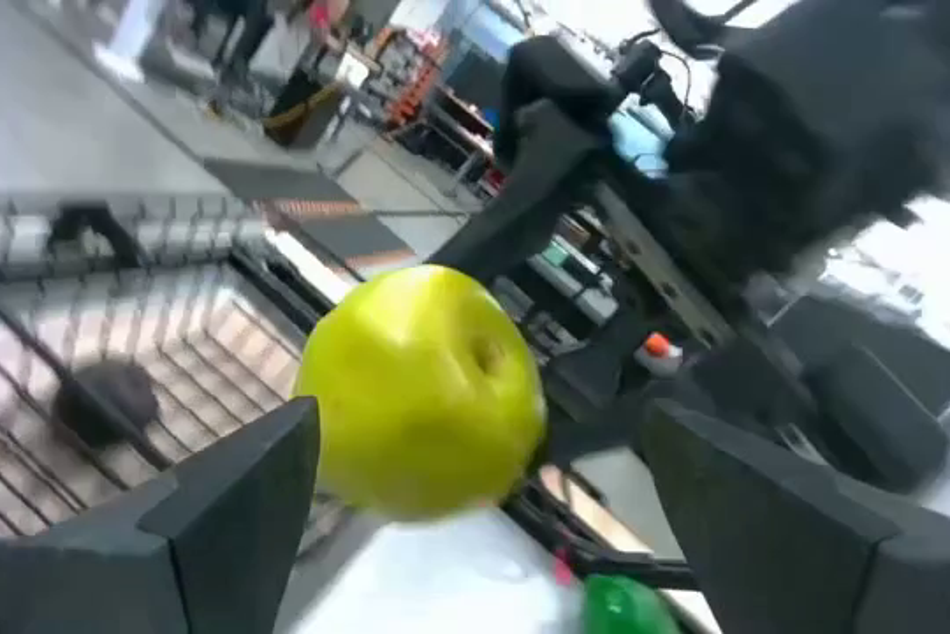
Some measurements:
The forward distance from the fingertips along the gripper's pointing direction to the apple at (421, 391) is 0.040 m.
From the hand's current position, the apple at (421, 391) is to the left.
